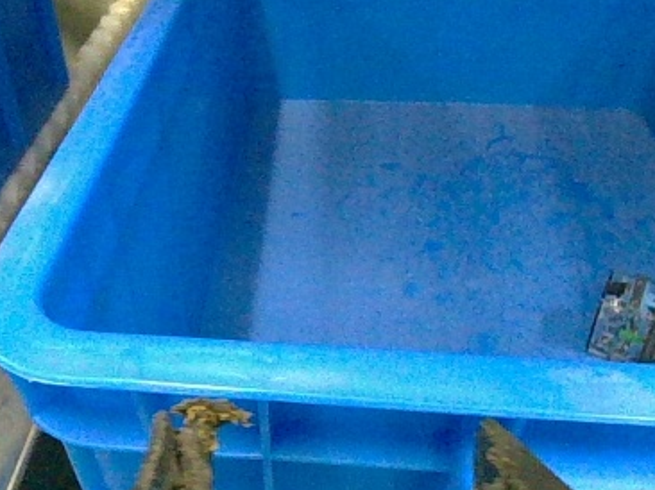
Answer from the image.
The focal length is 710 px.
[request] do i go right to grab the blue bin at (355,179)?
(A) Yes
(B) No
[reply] (A)
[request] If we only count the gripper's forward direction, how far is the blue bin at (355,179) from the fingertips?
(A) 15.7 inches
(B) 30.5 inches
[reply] (A)
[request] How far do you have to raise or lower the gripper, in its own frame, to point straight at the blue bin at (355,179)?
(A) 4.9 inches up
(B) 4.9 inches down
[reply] (B)
